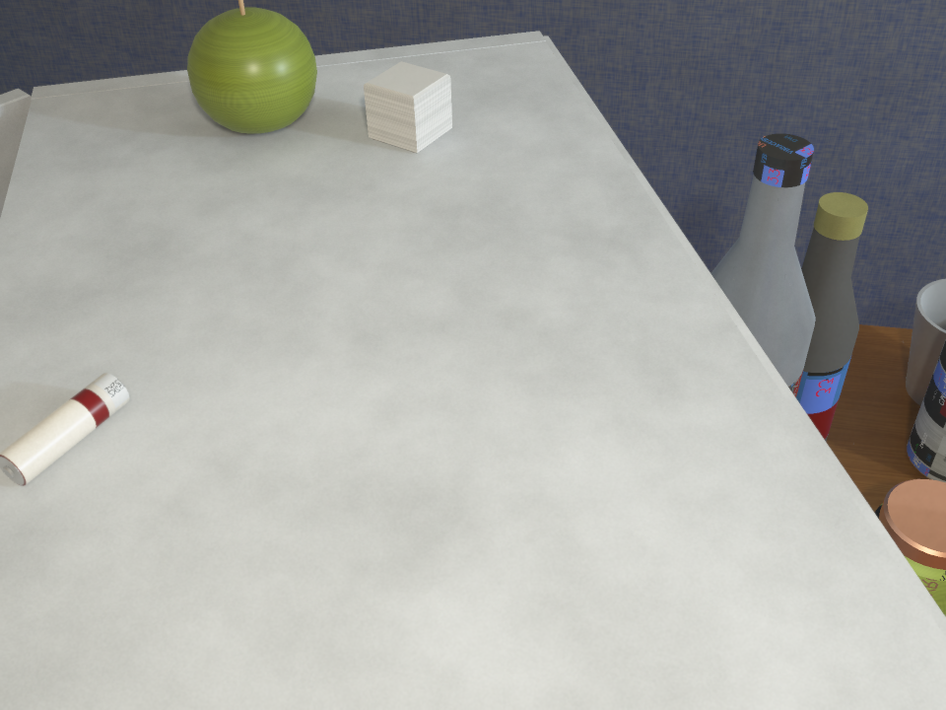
Compute the norm of the vector from the cube at (408, 106) to the battery at (63, 429). Reply in plain English.
The cube at (408, 106) and the battery at (63, 429) sit about 24.6 centimeters from each other.
Please estimate how far point (114, 128) lies from point (120, 136). Reply in plain English.
Measured in 3D, the distance from point (114, 128) to point (120, 136) is 1.1 centimeters.
From the camera, how far is point (244, 317)? Reply in plain English.
Point (244, 317) lies at roughly 42.7 centimeters from the camera.
Please verify whether the lens is less than 100 centimeters from the cube at (408, 106).
yes
